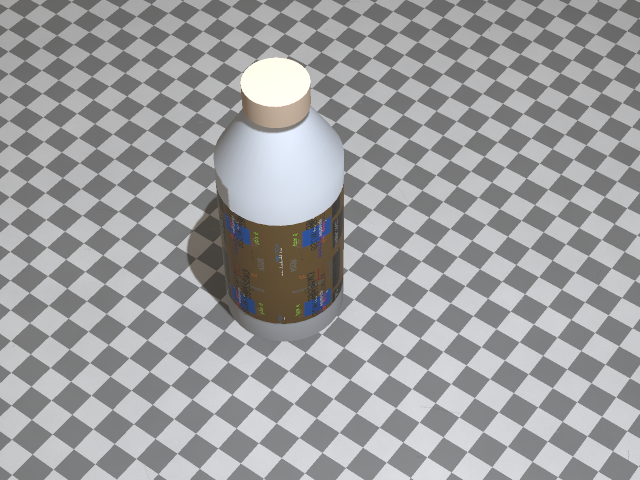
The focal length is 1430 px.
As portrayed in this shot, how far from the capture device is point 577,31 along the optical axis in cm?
85.3

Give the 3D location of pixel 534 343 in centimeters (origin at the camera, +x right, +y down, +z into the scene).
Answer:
(10.6, 5.1, 70.9)

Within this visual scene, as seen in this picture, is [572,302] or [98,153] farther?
[98,153]

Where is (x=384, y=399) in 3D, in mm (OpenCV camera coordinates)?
(31, 77, 689)

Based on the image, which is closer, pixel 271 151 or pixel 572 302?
pixel 271 151

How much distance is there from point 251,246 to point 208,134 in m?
0.16

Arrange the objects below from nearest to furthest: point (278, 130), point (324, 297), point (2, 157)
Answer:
point (278, 130) → point (324, 297) → point (2, 157)

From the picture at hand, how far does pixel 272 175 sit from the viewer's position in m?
0.63

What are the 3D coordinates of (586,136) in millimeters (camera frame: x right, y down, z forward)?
(149, -58, 798)

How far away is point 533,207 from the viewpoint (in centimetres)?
76.5

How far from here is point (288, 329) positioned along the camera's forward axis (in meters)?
0.70

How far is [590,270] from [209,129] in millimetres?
226

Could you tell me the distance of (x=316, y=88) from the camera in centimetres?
82.4

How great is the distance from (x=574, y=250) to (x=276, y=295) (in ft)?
0.55

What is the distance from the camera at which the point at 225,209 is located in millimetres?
653

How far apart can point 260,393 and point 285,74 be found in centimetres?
16.4

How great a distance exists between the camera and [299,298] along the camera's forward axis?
686mm

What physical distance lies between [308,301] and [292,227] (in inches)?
2.31

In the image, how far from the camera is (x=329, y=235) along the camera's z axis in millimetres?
664

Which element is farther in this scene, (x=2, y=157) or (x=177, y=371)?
(x=2, y=157)

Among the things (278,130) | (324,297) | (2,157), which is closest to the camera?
(278,130)

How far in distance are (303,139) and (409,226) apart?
14.9 cm

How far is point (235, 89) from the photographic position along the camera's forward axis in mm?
824
